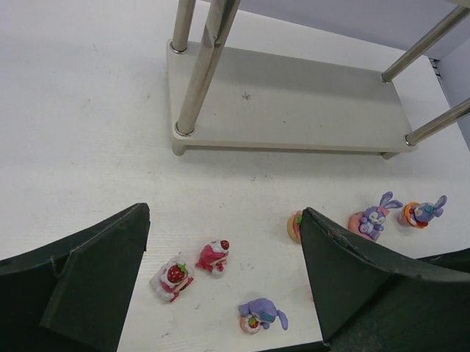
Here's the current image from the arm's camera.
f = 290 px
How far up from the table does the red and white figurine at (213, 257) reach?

Its top is 2.5 inches up.

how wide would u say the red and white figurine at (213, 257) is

Around 1.4 inches, I'd say.

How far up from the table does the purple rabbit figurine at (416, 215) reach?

It's 4.1 inches tall.

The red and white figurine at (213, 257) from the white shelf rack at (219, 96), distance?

Best guess: 10.1 inches.

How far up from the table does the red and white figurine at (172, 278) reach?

I'd say 2.8 inches.

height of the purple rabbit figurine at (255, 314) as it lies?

It stands 2.4 inches high.

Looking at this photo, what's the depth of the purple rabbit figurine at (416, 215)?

It's 20.7 inches away.

